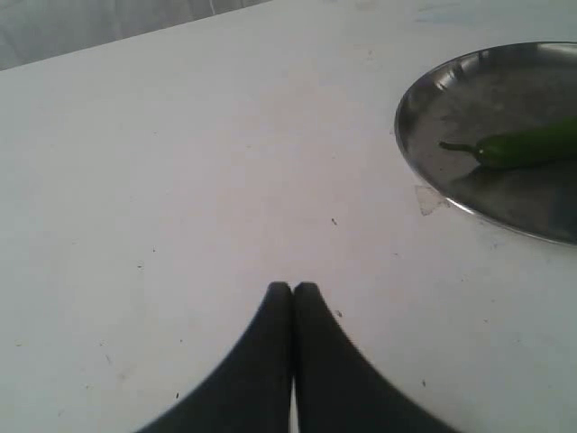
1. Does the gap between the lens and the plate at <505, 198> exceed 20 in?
No.
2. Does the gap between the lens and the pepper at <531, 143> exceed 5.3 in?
Yes.
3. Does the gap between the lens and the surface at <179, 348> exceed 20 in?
No.
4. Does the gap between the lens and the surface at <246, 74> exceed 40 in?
No.
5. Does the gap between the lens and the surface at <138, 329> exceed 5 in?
Yes.
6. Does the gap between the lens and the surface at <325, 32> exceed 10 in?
Yes.
